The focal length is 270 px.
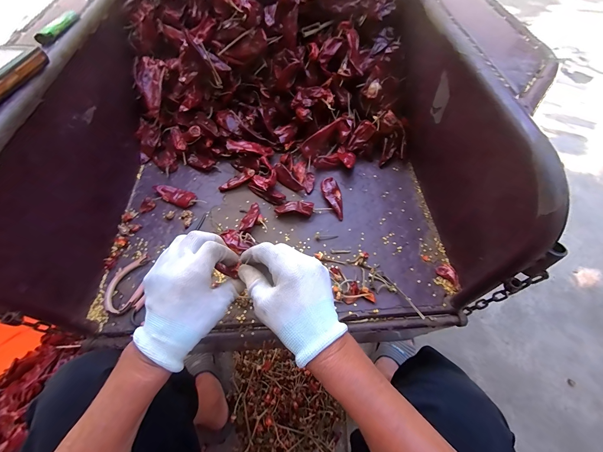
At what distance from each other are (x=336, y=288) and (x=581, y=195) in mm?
1090

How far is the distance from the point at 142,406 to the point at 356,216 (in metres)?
0.376

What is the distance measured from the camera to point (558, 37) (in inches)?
56.68

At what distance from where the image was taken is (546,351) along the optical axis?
2.384ft

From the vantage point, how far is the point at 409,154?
1.754 feet

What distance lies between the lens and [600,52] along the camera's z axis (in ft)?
4.598

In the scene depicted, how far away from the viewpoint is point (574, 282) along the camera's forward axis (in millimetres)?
806

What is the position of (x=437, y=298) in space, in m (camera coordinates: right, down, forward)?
(0.194, 0.103, 0.389)

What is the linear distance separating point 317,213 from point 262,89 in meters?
0.282

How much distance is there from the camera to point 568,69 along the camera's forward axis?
1281 millimetres

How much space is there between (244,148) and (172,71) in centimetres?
21.2

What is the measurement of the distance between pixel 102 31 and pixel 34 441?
0.672m

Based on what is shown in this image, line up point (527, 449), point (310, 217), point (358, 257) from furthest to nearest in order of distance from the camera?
1. point (527, 449)
2. point (310, 217)
3. point (358, 257)

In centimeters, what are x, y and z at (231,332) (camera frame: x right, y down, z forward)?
(-9.9, 15.0, 38.7)

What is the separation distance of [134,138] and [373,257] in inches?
20.64

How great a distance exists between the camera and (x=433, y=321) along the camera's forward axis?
0.379m

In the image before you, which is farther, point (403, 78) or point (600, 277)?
point (600, 277)

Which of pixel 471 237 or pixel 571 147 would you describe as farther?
pixel 571 147

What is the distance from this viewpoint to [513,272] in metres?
0.278

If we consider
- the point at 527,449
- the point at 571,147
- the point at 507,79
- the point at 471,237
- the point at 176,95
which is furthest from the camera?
the point at 571,147

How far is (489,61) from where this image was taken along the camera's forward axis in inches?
12.03

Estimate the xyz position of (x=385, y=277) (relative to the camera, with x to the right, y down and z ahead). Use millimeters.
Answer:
(126, 77, 410)

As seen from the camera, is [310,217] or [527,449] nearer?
[310,217]
